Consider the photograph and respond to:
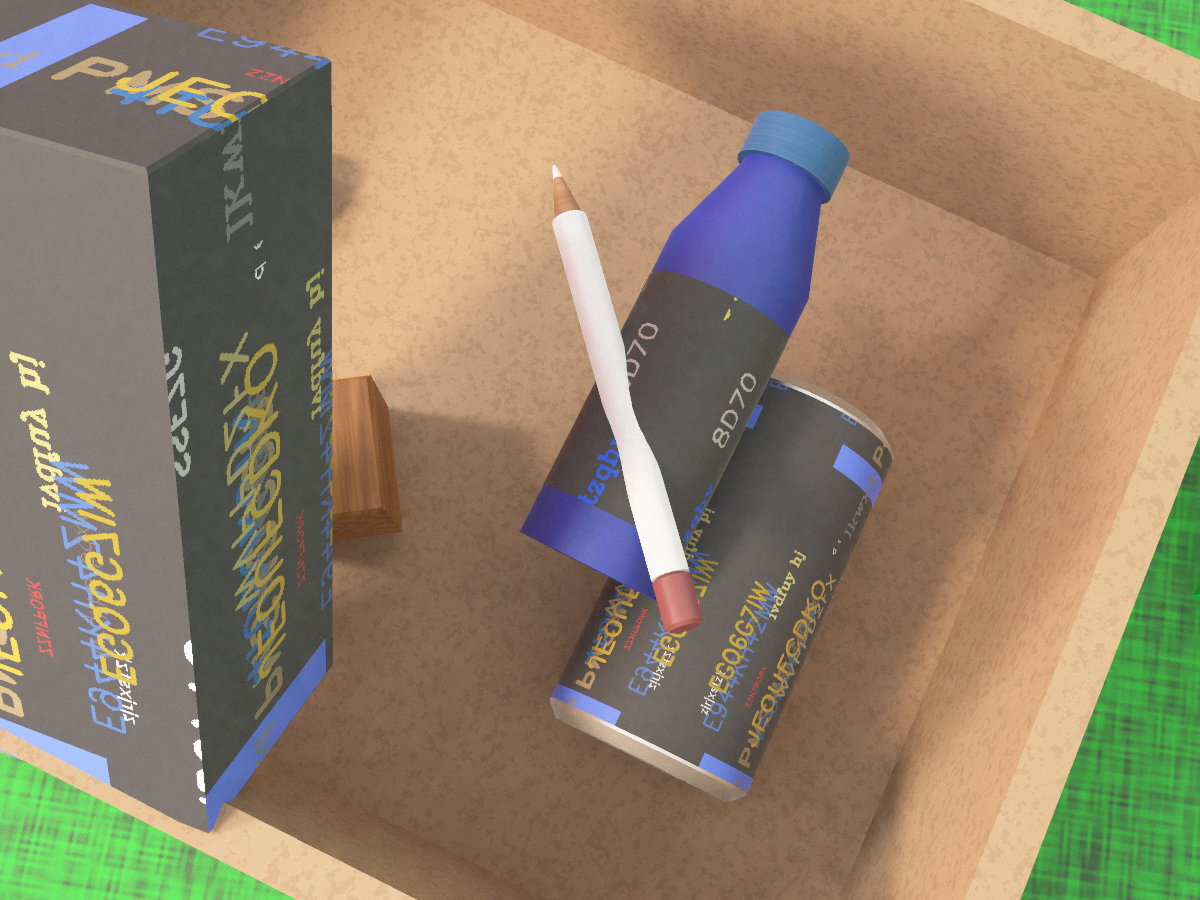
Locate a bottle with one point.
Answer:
(698, 347)

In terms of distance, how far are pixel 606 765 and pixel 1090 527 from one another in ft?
0.569

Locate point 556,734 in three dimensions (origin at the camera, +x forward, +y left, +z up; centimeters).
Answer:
(43.1, 1.4, -9.4)

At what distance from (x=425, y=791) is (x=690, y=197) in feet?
0.743

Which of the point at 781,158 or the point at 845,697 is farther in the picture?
the point at 845,697

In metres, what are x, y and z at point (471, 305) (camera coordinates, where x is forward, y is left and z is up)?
(0.462, 0.045, 0.051)

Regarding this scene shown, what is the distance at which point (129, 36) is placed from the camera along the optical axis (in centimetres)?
25.1

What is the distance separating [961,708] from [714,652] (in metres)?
0.078

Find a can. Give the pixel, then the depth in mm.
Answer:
[746,594], 377 mm

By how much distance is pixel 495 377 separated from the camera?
1.497ft

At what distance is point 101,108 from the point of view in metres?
0.224

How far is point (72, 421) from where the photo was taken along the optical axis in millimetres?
246

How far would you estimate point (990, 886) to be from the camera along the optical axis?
31.2 centimetres

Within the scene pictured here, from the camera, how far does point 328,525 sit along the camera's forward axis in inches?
12.74

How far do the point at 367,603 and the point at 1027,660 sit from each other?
212 millimetres

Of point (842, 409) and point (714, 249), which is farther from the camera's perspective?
point (842, 409)

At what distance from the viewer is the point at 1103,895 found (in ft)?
1.402

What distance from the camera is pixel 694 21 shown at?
0.434 m

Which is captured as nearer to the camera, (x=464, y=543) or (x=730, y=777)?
(x=730, y=777)
